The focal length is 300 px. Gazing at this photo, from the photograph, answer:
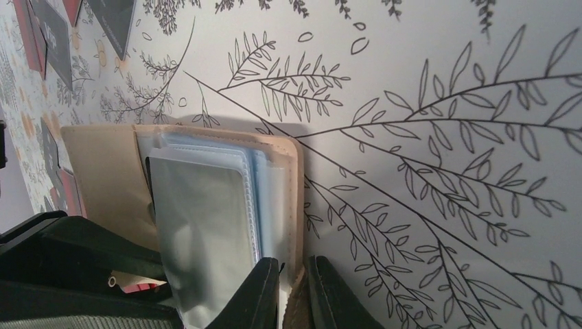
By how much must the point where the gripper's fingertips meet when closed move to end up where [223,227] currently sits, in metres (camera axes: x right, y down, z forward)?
(-0.028, -0.011, 0.017)

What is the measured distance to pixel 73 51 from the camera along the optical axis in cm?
21.0

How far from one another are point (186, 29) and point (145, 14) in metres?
0.035

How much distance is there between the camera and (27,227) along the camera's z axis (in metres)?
0.156

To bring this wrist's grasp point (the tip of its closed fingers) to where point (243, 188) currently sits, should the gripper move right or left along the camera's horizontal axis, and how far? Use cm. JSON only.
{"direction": "left", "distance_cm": 1.8}

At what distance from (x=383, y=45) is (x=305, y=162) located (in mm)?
39

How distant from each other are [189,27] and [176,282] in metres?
0.114

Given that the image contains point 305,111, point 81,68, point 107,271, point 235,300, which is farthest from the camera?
point 81,68

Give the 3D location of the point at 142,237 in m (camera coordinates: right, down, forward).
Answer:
(-0.086, 0.040, 0.168)

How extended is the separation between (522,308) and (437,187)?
0.029 meters

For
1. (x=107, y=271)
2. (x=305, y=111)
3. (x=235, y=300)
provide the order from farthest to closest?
1. (x=107, y=271)
2. (x=305, y=111)
3. (x=235, y=300)

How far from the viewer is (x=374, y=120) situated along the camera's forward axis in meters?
0.072

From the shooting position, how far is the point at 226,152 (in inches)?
4.06

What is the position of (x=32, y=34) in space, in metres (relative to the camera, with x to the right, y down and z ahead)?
(-0.241, -0.123, 0.272)

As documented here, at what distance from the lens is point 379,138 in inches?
2.86

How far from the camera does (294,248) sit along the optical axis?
3.81 inches

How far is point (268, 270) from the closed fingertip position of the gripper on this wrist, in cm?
1.8

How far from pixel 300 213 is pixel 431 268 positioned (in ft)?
0.131

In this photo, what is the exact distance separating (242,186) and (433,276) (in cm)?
6.2

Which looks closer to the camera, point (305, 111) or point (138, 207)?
point (305, 111)

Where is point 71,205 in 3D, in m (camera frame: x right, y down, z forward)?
(-0.249, 0.043, 0.328)

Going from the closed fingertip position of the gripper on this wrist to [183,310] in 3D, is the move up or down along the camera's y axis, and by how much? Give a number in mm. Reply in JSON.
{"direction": "down", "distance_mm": 37}

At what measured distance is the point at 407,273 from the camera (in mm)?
76

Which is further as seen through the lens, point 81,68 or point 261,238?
point 81,68

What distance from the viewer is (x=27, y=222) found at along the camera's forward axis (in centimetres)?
15.8

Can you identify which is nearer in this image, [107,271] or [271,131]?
[271,131]

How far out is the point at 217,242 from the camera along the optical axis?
117mm
